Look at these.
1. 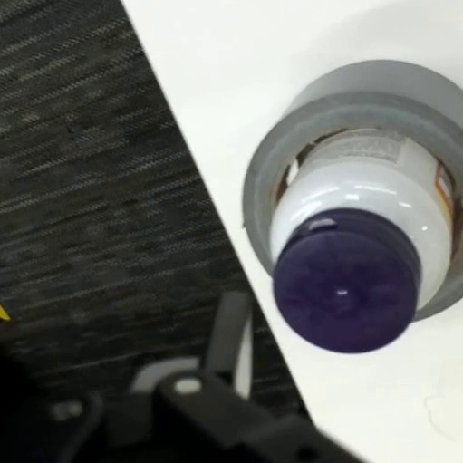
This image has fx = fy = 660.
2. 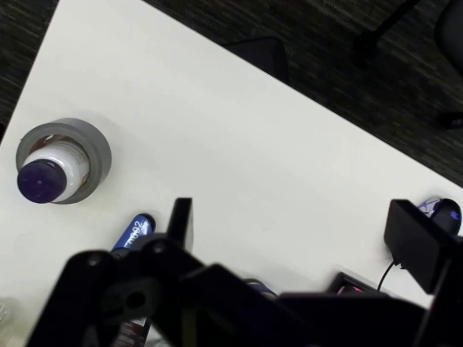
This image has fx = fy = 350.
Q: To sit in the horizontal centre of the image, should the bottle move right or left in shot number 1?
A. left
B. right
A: A
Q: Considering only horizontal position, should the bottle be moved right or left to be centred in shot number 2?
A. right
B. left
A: A
